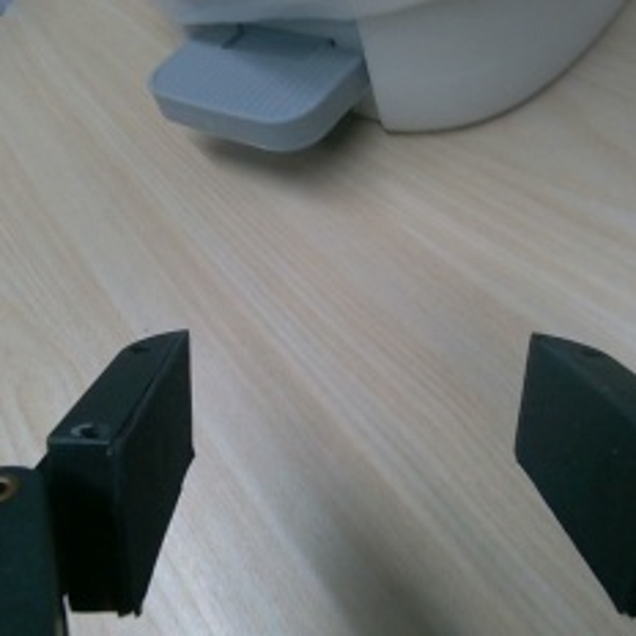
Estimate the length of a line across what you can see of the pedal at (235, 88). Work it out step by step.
Real size ≈ 6.8 cm
Endpoints: (152, 90), (366, 86)
Size in the image = √((366 − 152)² + (90 − 86)²) = 214 px
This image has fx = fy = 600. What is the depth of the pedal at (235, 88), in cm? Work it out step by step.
Distance from the camera = focal length × real size / size in the image = 600 × 6.8 / 214 = 19.1 cm
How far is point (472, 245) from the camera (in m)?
0.16
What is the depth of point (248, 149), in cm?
20.5
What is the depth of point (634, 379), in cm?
8.0
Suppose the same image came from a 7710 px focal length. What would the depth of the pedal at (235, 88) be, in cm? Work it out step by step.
Distance from the camera = focal length × real size / size in the image = 7710 × 6.8 / 214 = 245.0 cm
